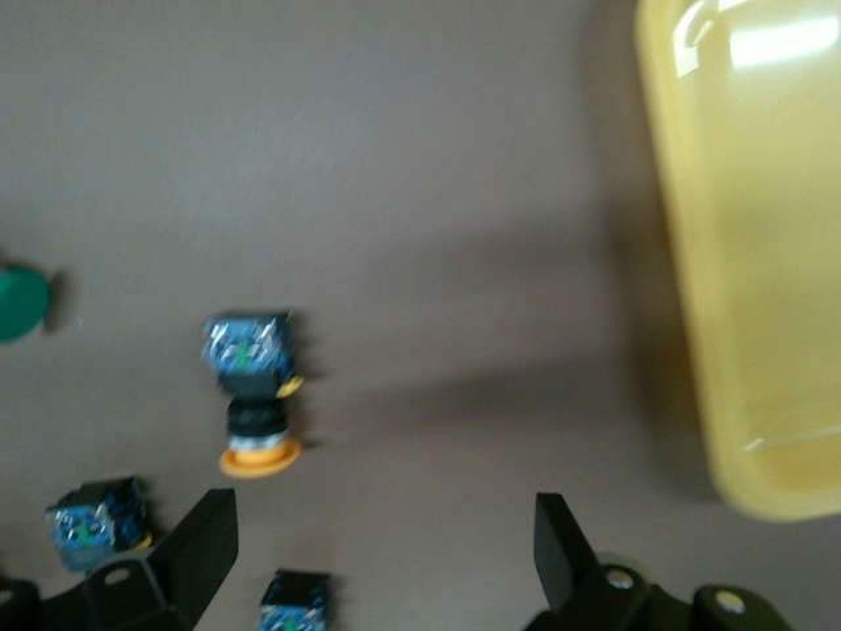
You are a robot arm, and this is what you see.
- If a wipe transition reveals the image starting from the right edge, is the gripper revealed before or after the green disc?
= before
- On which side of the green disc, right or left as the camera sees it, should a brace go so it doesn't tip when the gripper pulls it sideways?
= right
